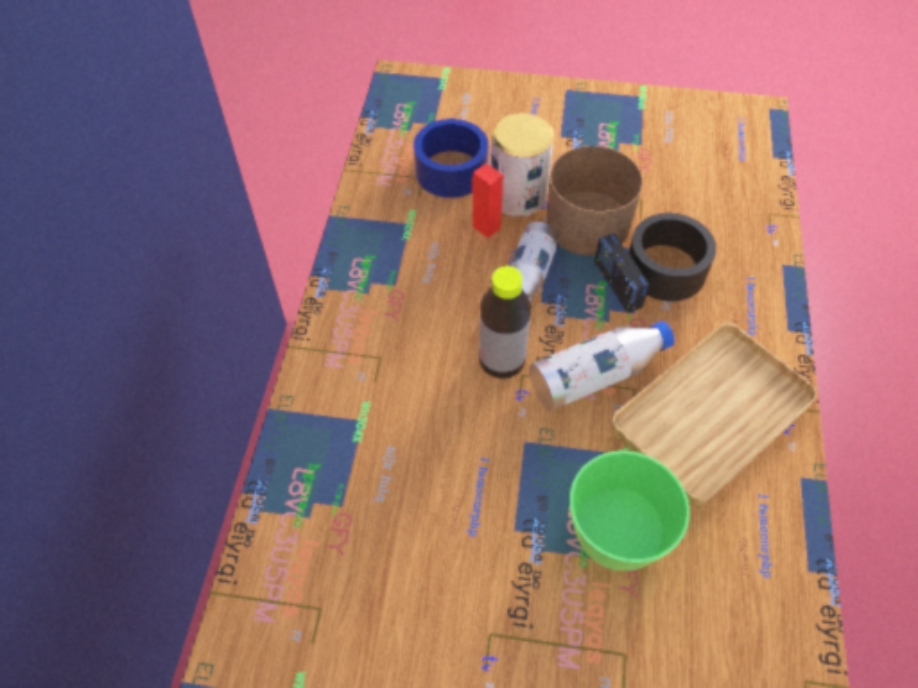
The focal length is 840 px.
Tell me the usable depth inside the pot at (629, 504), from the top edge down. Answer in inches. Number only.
2
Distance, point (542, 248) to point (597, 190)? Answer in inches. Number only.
6
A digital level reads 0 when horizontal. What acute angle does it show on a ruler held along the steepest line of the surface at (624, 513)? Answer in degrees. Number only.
0
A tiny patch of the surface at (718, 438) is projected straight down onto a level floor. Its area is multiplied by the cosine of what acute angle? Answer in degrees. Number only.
0
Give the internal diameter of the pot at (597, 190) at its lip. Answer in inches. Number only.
4
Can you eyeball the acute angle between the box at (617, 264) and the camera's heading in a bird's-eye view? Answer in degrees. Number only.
22
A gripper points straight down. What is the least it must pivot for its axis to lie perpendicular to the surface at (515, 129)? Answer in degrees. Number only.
0
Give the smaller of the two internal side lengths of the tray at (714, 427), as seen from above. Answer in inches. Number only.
5
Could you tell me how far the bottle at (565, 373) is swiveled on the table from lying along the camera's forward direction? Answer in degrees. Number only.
65
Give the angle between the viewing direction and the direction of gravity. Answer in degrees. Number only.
34
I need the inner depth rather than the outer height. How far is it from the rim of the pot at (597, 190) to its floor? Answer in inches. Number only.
3
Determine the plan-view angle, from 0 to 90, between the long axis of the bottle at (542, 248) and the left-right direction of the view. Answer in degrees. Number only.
71
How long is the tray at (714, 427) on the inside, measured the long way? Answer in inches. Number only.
8
